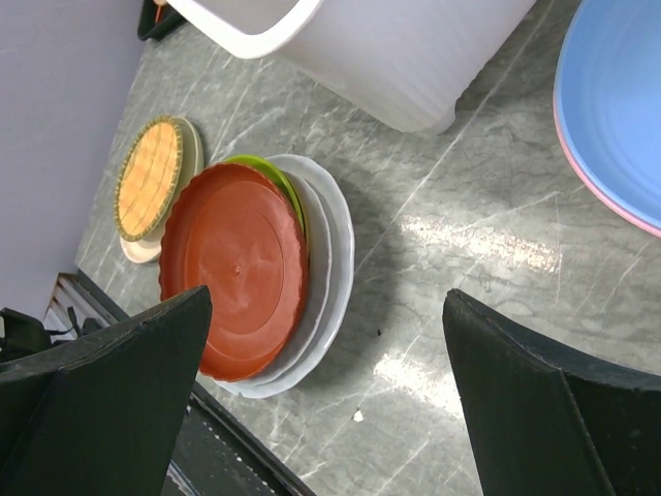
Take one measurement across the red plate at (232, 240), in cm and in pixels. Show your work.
Physical size: about 17.2 cm
Opposite edges: (233, 164), (233, 380)
Size in pixels = 380 - 164 = 216 px
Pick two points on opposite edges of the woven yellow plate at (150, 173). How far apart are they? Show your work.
Physical size: about 17.6 cm
Opposite edges: (128, 239), (169, 117)
Size in pixels = sqrt((169 - 128)^2 + (239 - 117)^2) = 129 px
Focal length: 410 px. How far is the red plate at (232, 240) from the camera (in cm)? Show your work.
Depth = focal length * physical size / size in pixels = 410 * 17.2 / 216 = 32.6 cm
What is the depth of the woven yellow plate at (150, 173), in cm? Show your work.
Depth = focal length * physical size / size in pixels = 410 * 17.6 / 129 = 55.9 cm
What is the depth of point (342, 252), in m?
0.29
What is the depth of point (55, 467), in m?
0.07
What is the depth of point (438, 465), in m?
0.26
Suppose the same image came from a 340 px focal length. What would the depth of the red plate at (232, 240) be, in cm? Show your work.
Depth = focal length * physical size / size in pixels = 340 * 17.2 / 216 = 27.1 cm
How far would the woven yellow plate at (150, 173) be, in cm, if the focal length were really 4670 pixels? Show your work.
Depth = focal length * physical size / size in pixels = 4670 * 17.6 / 129 = 637.1 cm
